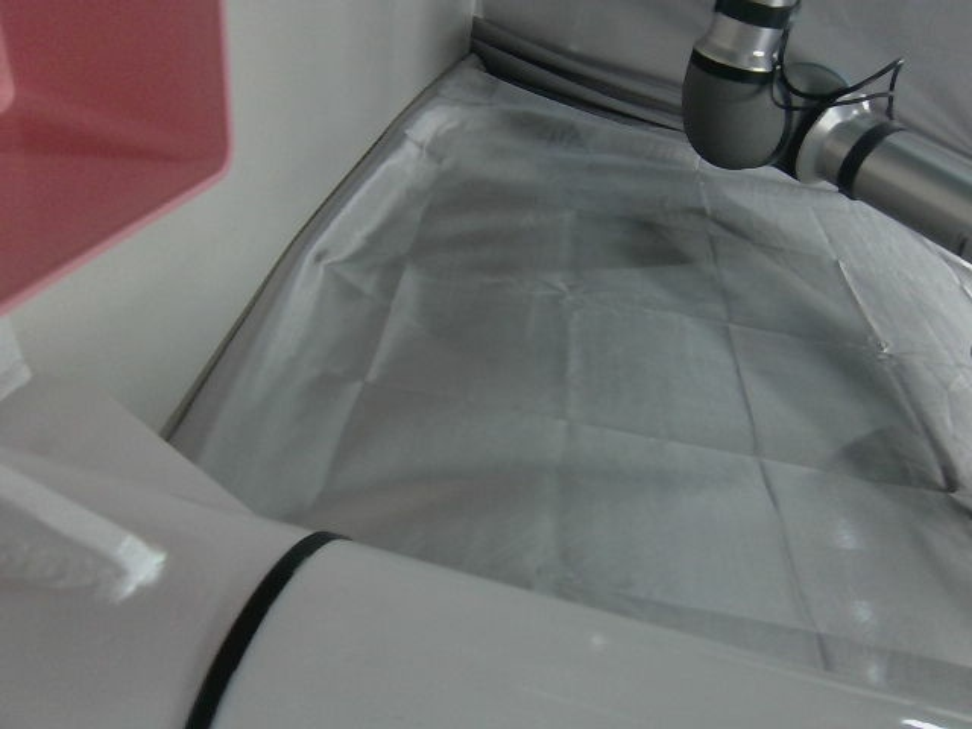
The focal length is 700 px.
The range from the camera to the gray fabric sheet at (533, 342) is 72.1 cm.
